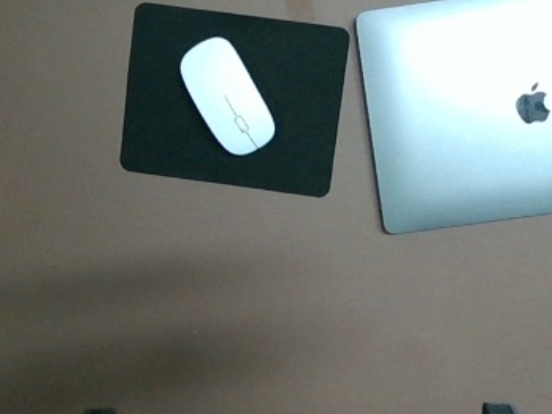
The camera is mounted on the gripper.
Should the robot plan a narrower path for the silver-grey laptop than for the white mouse?

no

If the photo were rotated 180 degrees, which side of the silver-grey laptop would the white mouse be on, left or right?

right

If the photo were rotated 180 degrees, which side of the white mouse would the silver-grey laptop be on, right or left?

left

